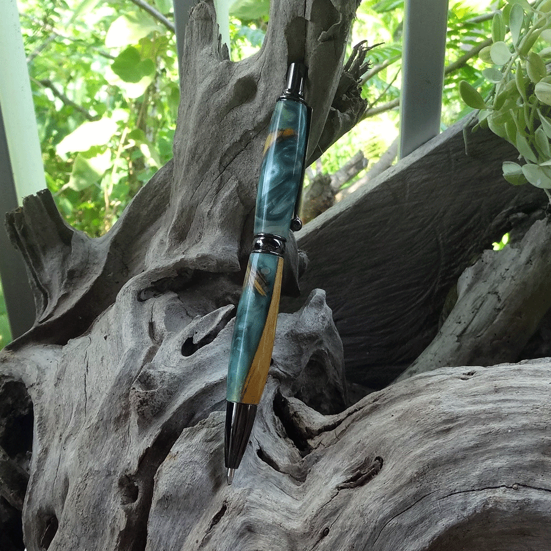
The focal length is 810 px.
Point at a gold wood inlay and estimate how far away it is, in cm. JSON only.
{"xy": [264, 348], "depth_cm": 25.0}
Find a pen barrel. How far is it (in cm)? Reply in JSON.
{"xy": [255, 329], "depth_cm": 25.0}
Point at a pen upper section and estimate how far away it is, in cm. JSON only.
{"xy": [282, 167], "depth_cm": 26.7}
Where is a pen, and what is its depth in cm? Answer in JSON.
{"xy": [267, 262], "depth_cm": 25.8}
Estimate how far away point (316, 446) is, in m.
0.251
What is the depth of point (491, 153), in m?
0.363
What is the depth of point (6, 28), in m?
0.396
